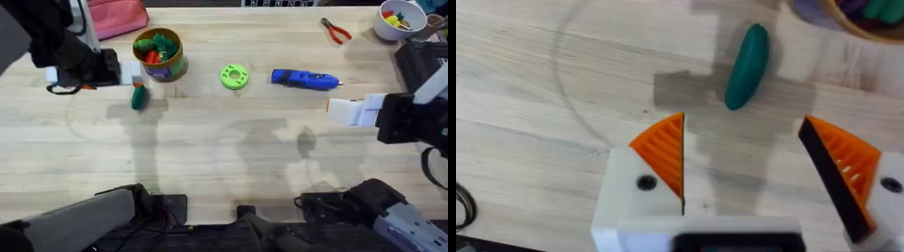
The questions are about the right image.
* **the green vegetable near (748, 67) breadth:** 0.03 m
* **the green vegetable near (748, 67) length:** 0.09 m
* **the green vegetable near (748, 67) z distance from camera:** 0.27 m
